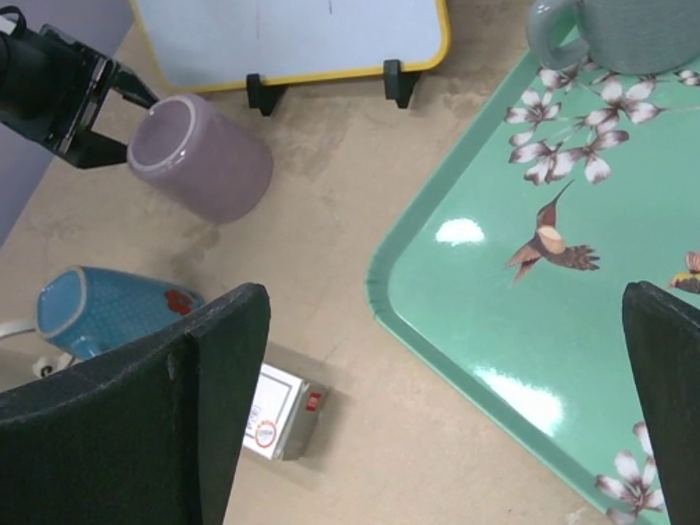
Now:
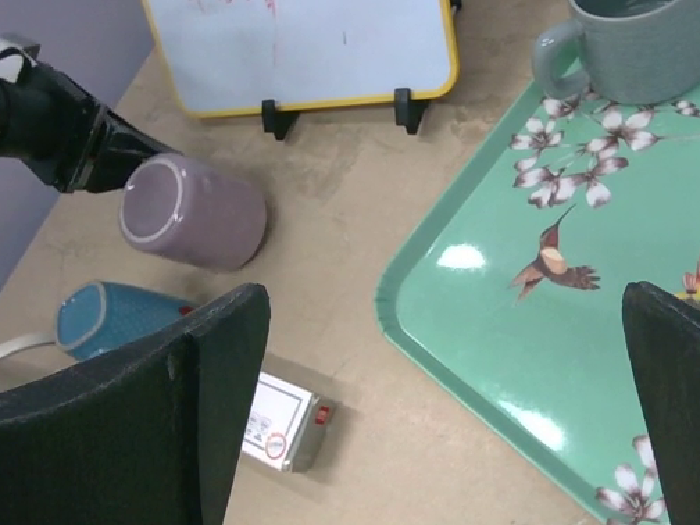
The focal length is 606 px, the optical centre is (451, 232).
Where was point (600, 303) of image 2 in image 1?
[600, 283]
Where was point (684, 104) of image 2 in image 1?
[687, 74]
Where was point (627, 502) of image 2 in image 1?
[627, 490]
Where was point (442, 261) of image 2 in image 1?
[437, 236]
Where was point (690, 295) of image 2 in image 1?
[694, 275]
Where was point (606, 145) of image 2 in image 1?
[605, 117]
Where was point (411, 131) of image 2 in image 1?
[402, 105]
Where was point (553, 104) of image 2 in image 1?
[550, 75]
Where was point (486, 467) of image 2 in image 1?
[482, 454]
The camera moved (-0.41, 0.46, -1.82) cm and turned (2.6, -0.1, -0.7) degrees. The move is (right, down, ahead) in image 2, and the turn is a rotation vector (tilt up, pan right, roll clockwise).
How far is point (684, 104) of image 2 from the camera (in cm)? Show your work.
In image 1: (687, 74)
Lens distortion: small
Without the rotation = (687, 74) rotated by (-2.6, 0.1, 0.7) degrees = (687, 106)
Parallax in x = 687 - 684 = 3 px, too small to triangulate
Depth by eye ≈ 43.9 cm
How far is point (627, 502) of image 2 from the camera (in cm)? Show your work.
In image 1: (627, 490)
Lens distortion: small
Without the rotation = (627, 490) rotated by (-2.6, 0.1, 0.7) degrees = (628, 525)
Parallax in y = 525 - 502 = 23 px
Pixels from centre = 525 - 232 = 293 px
Depth = (focal length · move down - pixels from centre · move ahead) / parallax = (606 · 0.46 - 293 · (-1.82)) / 23 = (278.76 - (-533.26)) / 23 = 812.02 / 23 = 35.3 cm
